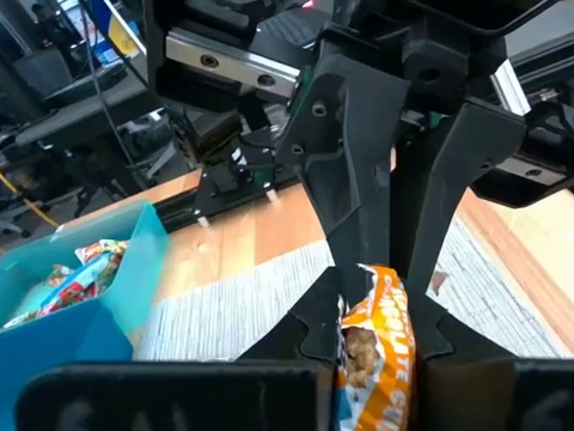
depth to point column 366, row 30: 144 mm
distance the bar at column 378, row 317 to point column 366, row 30: 115 mm
the bar at column 378, row 317/point column 156, row 277 farther from lens: Point column 156, row 277
est. distance point column 333, row 60 to point column 539, row 295: 271 mm
depth gap point column 573, row 196 vs point column 382, row 141: 224 mm
